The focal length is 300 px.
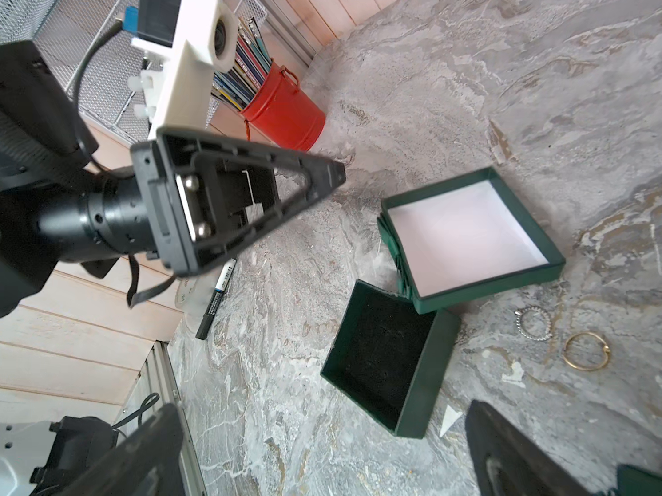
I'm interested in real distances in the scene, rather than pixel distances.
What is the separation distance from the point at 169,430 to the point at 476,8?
0.45 metres

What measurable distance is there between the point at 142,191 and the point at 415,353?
0.19m

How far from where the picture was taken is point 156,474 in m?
0.08

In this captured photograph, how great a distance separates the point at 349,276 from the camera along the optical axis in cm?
31.6

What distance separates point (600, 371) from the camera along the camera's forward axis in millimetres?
155

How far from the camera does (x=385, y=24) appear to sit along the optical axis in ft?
1.63

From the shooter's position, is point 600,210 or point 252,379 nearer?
point 600,210

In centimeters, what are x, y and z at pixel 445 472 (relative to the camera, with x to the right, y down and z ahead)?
(7.1, 13.0, 18.4)

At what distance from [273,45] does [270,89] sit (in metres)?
0.29

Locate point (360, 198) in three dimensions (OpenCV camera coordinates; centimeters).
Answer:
(3.4, -5.5, 35.6)

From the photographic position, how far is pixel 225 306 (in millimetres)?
496

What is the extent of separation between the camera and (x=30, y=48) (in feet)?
0.49

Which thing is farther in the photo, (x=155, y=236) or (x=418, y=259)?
(x=418, y=259)

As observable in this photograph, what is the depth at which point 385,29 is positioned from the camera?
0.49 meters

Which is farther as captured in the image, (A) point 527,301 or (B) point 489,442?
(A) point 527,301

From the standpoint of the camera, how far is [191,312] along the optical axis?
0.53 m

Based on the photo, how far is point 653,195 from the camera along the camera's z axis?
0.552 ft

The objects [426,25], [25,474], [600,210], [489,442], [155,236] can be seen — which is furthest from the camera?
[426,25]

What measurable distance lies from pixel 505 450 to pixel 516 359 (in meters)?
0.12

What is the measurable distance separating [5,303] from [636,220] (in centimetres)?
37.4

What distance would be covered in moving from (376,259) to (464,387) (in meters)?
0.13

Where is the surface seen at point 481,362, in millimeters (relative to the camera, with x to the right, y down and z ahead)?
(98, 70, 195)

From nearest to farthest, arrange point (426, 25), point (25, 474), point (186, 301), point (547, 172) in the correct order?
point (547, 172)
point (25, 474)
point (426, 25)
point (186, 301)
